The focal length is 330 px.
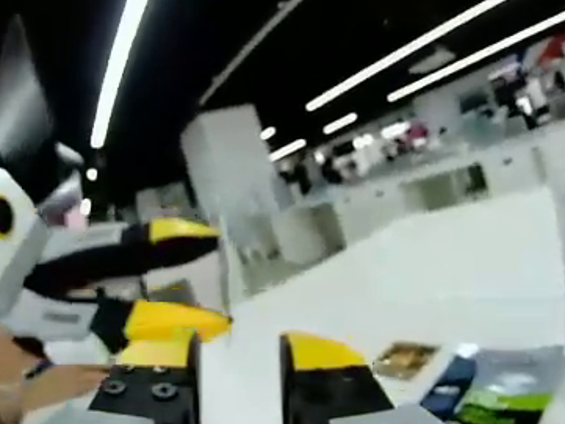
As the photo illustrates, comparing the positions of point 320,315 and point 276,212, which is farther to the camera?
point 276,212

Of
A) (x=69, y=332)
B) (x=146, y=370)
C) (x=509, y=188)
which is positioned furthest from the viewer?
(x=509, y=188)

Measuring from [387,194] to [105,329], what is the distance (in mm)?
2840

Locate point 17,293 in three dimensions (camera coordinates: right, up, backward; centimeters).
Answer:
(-15.2, -5.2, -14.5)

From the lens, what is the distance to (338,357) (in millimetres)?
92

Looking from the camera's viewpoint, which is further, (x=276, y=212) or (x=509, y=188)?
(x=276, y=212)

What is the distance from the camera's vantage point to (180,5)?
2.525m

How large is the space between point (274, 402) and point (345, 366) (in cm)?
30.0

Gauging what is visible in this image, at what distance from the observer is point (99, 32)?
2.321 metres

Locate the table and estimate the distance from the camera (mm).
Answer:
[404, 283], 576 mm

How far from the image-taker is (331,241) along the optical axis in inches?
152.94

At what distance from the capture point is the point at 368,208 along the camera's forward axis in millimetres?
2966

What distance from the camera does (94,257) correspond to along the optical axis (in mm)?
189

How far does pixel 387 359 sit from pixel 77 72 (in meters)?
3.627

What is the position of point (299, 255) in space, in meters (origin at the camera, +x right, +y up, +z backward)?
(0.210, -0.525, -3.959)

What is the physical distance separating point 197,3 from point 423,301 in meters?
3.112

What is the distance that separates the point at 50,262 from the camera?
17.3cm

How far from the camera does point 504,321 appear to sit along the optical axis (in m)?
0.317
